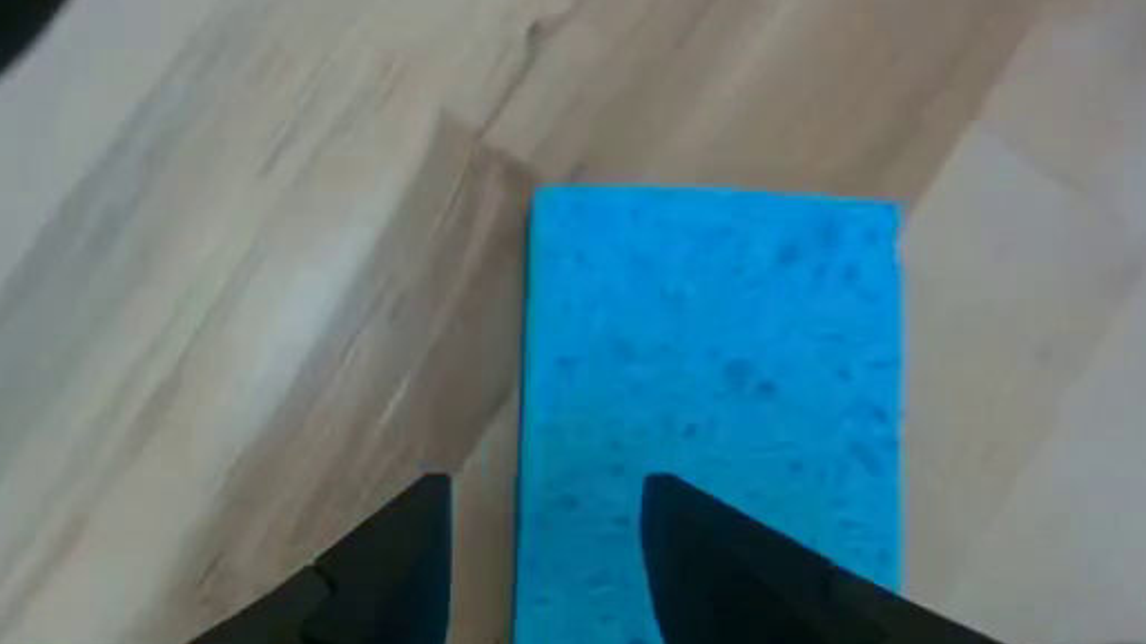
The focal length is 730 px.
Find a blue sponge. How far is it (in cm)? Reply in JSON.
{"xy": [716, 424], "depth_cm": 11.7}
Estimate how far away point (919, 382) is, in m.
0.137
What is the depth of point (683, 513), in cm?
9.0
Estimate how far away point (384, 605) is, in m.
0.066
